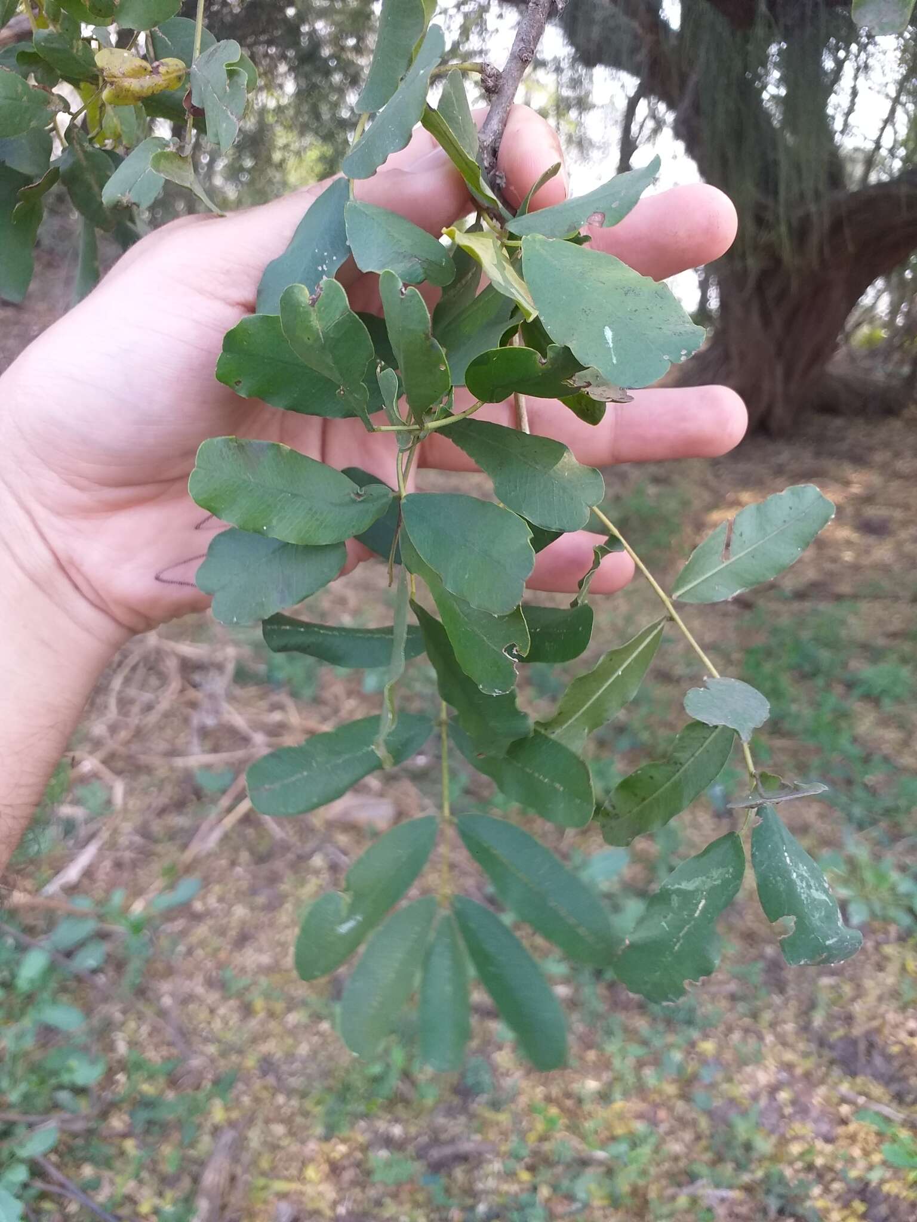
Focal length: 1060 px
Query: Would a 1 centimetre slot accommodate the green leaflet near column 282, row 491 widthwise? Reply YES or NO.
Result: NO
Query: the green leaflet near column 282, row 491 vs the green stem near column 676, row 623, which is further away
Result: green stem
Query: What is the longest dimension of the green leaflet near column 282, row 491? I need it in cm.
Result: 4.7
